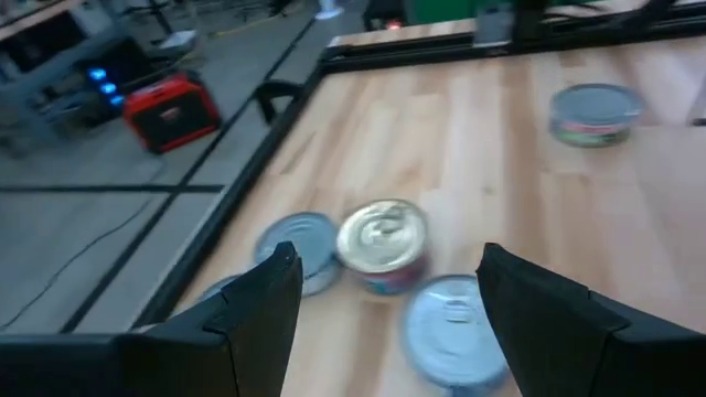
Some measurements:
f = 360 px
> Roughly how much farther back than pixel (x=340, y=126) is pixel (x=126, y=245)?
Estimated 128.1 centimeters.
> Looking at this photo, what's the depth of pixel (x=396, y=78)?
About 63.5 centimeters.
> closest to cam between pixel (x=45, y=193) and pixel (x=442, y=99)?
It looks like pixel (x=442, y=99) is nearer.
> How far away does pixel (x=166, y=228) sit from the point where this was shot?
186.3 centimeters from the camera.
